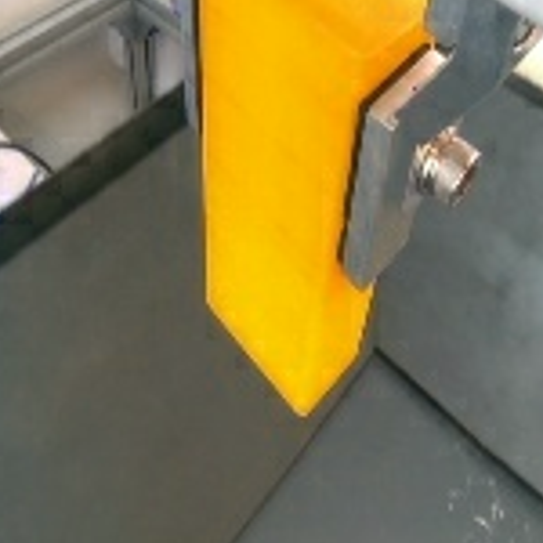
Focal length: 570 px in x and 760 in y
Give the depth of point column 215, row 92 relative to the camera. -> 149 mm.
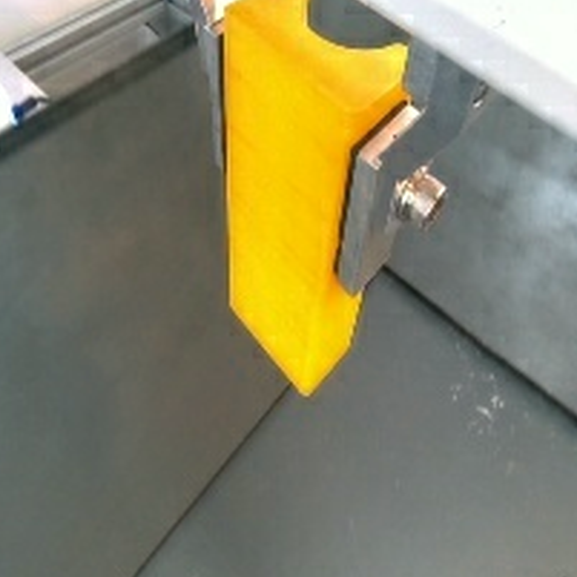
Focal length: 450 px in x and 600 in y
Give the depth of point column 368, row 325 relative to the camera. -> 417 mm.
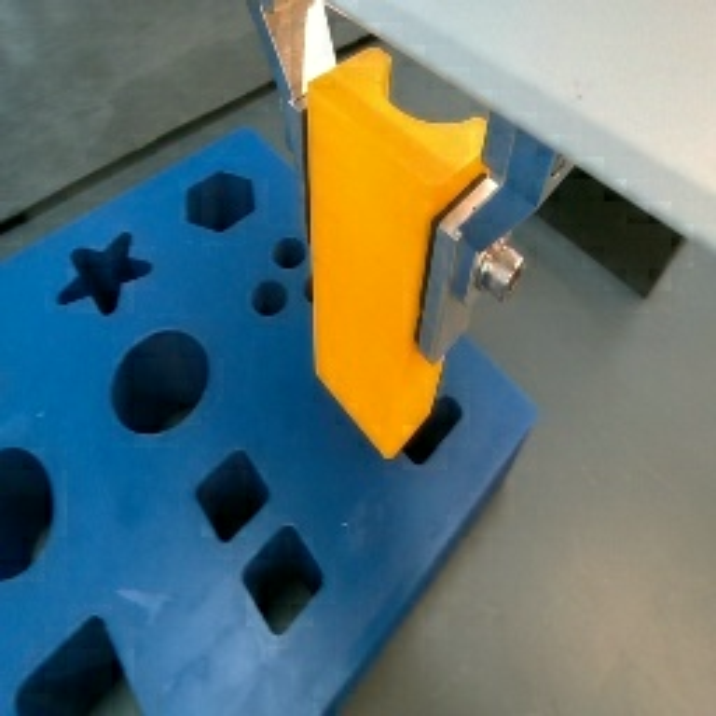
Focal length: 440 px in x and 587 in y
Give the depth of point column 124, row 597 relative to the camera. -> 154 mm.
